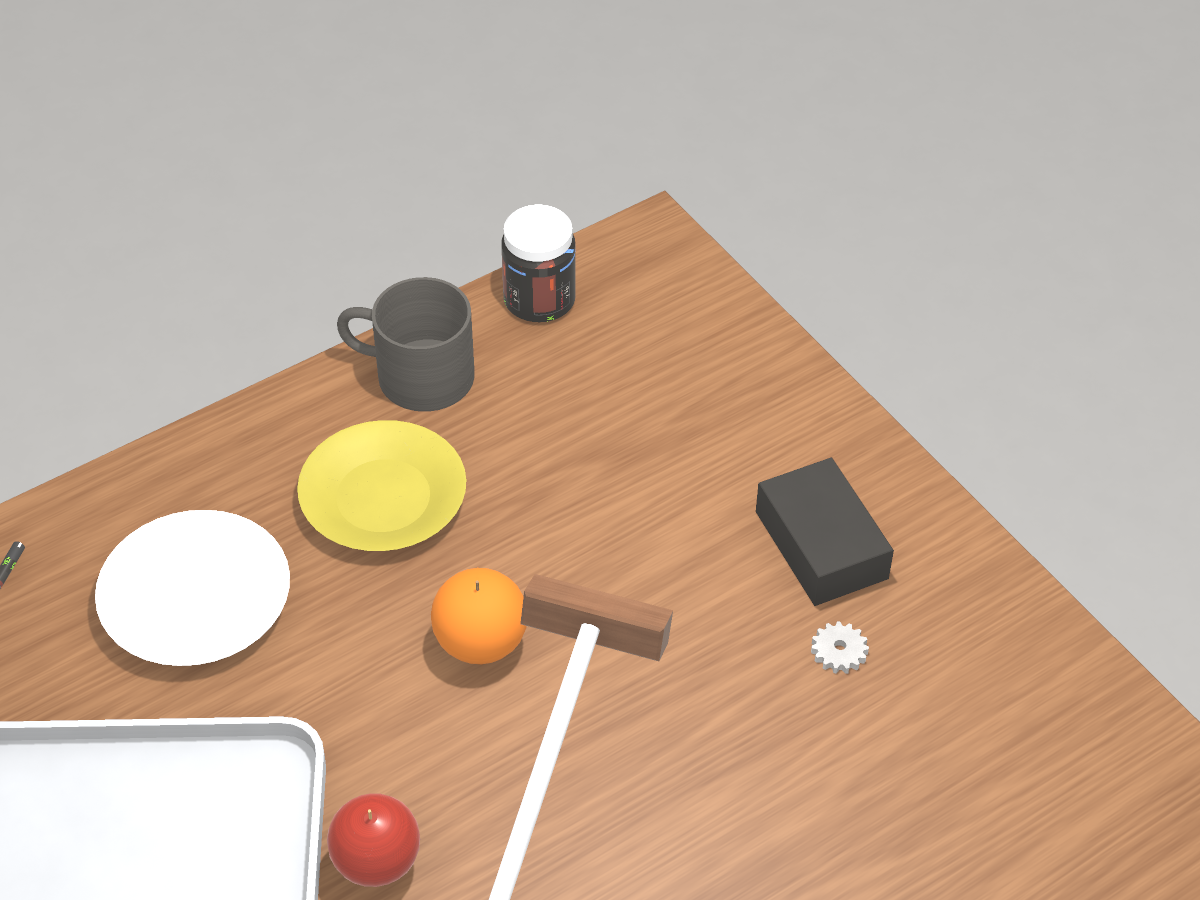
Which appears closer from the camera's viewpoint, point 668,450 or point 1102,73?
point 668,450

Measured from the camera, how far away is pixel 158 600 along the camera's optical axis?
1.810 metres

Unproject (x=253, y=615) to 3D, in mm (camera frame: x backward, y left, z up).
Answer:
(-1794, 283, -135)

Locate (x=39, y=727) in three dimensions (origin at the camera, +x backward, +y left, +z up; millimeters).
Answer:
(-1711, 436, -216)

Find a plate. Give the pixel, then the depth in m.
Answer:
[192, 587], 1.819 m

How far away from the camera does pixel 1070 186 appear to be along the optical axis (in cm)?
350.3

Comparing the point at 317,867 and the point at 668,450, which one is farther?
the point at 668,450

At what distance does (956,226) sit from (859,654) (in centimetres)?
178.0

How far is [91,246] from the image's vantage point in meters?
3.404

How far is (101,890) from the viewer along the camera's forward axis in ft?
5.381

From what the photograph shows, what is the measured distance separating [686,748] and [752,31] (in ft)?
7.342

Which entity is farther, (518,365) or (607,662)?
(518,365)

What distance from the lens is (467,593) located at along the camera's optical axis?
5.690ft

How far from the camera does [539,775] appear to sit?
4.268 feet

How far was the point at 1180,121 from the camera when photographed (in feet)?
11.824

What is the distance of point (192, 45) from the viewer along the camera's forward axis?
371.2 cm

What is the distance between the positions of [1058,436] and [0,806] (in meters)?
1.881

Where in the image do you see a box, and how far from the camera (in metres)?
[823, 531], 1.814 metres

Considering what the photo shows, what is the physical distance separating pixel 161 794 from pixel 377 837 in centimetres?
19.7
